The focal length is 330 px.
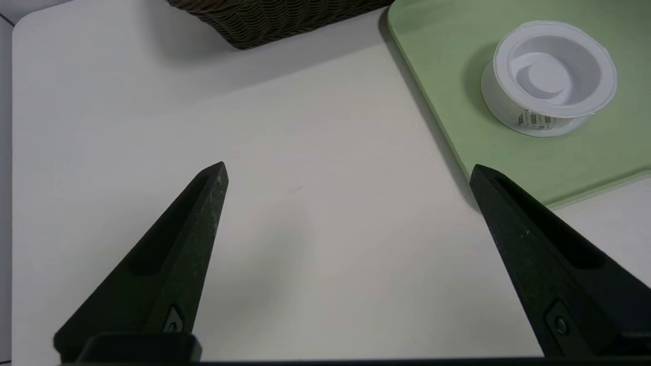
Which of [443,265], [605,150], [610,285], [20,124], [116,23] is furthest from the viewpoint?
[116,23]

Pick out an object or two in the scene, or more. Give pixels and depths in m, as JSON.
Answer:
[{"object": "container", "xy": [549, 76], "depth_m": 0.307}]

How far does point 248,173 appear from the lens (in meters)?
0.322

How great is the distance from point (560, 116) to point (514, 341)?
19.1cm

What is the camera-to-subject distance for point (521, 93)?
28.9 cm

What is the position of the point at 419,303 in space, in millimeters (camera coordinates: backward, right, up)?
(-272, 79, -98)

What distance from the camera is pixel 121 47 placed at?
1.275 ft

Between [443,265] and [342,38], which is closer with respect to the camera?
[443,265]

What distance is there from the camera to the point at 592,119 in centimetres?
31.5

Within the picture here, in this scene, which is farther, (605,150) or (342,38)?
(342,38)

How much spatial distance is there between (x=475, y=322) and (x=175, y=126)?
33.9 cm

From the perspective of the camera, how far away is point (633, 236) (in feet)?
0.908

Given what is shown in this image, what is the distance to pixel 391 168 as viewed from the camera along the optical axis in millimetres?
313

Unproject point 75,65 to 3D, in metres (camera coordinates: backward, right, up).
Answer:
(-0.384, -0.296, 0.142)

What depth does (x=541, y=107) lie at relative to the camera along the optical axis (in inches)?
11.15

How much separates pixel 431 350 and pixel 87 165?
1.222 feet

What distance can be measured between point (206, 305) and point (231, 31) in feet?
0.870

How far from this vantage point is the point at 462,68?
343mm
